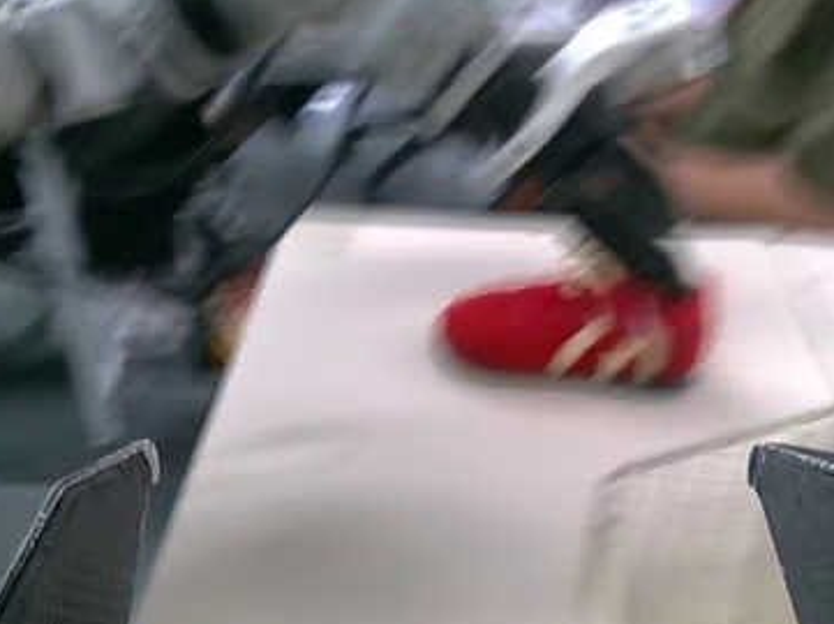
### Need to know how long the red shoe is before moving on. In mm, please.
about 147mm

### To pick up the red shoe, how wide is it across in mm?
about 58mm

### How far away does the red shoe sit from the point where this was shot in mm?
about 491mm

